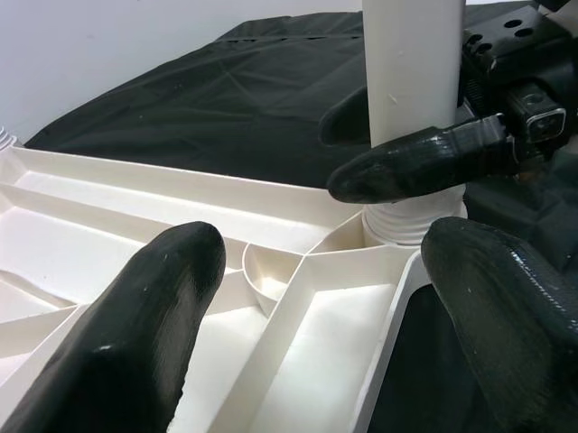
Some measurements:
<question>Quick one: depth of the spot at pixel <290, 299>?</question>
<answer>18.6 centimetres</answer>
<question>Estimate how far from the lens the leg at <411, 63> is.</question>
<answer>14.3 centimetres</answer>
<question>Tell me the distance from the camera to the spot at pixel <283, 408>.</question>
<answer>16.4 centimetres</answer>
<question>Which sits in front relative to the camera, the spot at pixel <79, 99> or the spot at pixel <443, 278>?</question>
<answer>the spot at pixel <443, 278></answer>
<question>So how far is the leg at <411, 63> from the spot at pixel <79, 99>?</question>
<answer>49.8 centimetres</answer>
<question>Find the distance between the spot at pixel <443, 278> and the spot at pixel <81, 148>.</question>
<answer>49.2 centimetres</answer>
